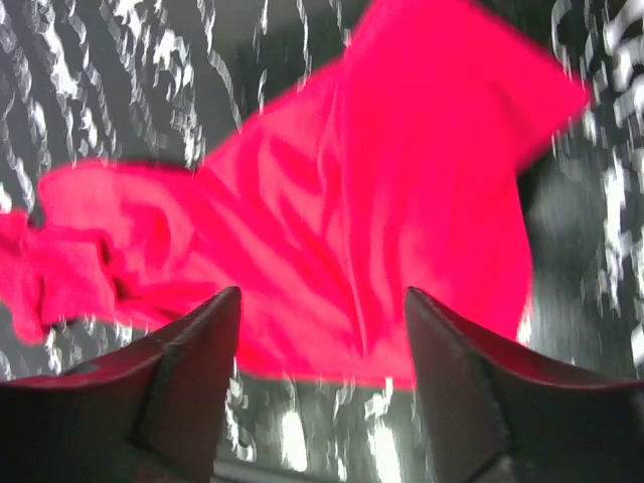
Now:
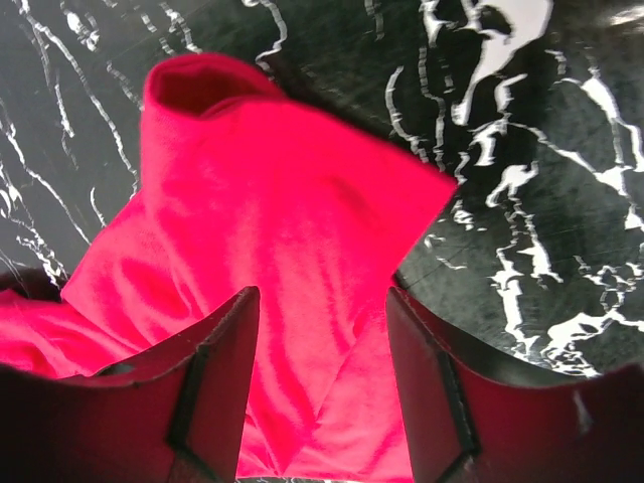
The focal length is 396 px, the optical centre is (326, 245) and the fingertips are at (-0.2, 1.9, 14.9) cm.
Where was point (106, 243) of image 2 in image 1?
[265, 122]
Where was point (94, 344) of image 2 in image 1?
[216, 214]
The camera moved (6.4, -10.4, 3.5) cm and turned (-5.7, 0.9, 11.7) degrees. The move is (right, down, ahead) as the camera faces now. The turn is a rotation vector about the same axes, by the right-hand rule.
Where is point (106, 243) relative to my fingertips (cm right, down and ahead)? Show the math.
Match in image 1: (265, 122)
Lens distortion: small
Corrected for the turn = (265, 122) rotated by (5.7, -0.9, -11.7) degrees = (228, 94)
Disparity in y = 94 - 243 = -149 px
Pixels from centre = 94 - 245 = -151 px
Depth = (focal length × move down - pixels from centre × move ahead) / disparity = (396 × (-10.4) - (-151) × 3.5) / (-149) = (-4118.4 - (-528.5)) / (-149) = -3589.9 / (-149) = 24.1 cm
Right of the camera = (x - centre x) × depth / focal length = (106 - 326) × 24.1 / 396 = -13.4 cm
Down from the camera = (y - centre y) × depth / focal length = (243 - 245) × 24.1 / 396 = -0.1 cm
Offset = (right, down, depth) - fingertips = (-13.4, -0.1, 24.1) - (-0.2, 1.9, 14.9) = (-13.2, -2.0, 9.2) cm
Is that point where the fingertips would close? no
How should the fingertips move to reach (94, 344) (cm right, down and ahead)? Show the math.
Match in image 1: (216, 214)
Lens distortion: small
Corrected for the turn = (216, 214) rotated by (5.7, -0.9, -11.7) degrees = (200, 198)
Disparity in y = 198 - 344 = -146 px
Pixels from centre = 198 - 245 = -47 px
Depth = (focal length × move down - pixels from centre × move ahead) / disparity = (396 × (-10.4) - (-47) × 3.5) / (-146) = (-4118.4 - (-164.5)) / (-146) = -3953.9 / (-146) = 27.1 cm
Right of the camera ≈ -16.1 cm
Down from the camera ≈ 6.9 cm
Offset = (right, down, depth) - fingertips = (-16.1, 6.9, 27.1) - (-0.2, 1.9, 14.9) = (-15.9, 5.0, 12.2) cm
Is that point where the fingertips would close? no
